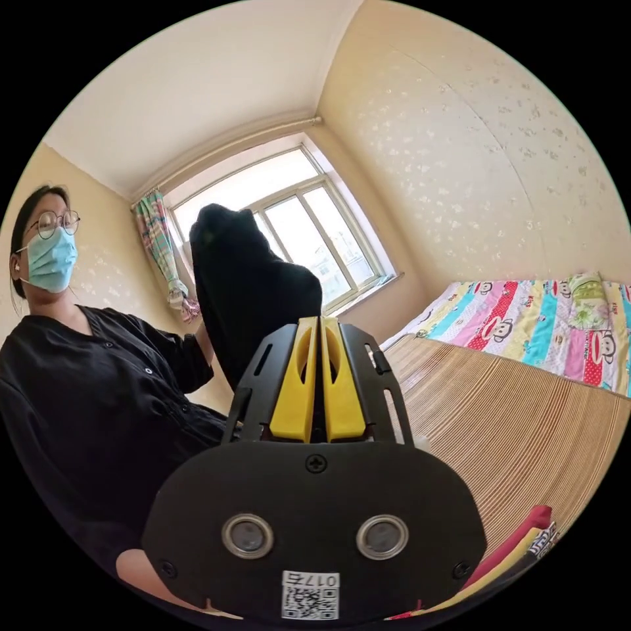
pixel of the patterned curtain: (158, 244)
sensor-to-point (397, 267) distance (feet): 6.9
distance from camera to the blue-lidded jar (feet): not in view
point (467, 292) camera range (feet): 4.5
